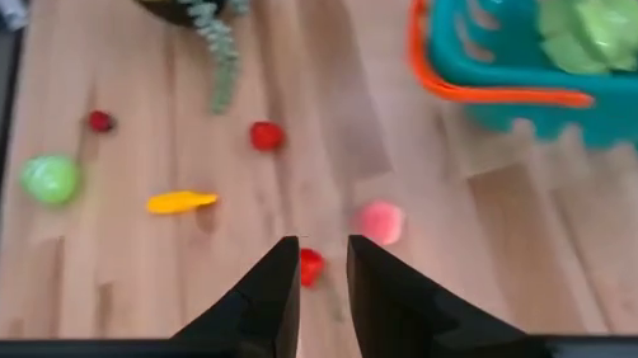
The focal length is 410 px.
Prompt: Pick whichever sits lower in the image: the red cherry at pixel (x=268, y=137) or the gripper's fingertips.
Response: The gripper's fingertips

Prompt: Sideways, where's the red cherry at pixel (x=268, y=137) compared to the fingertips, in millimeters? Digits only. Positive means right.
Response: -27

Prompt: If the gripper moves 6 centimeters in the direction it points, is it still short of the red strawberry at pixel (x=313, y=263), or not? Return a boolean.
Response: True

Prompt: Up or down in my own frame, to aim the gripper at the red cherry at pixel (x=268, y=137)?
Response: down

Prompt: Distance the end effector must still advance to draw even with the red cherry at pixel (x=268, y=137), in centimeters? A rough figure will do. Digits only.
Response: 22

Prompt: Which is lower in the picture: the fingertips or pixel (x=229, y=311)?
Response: Pixel (x=229, y=311)

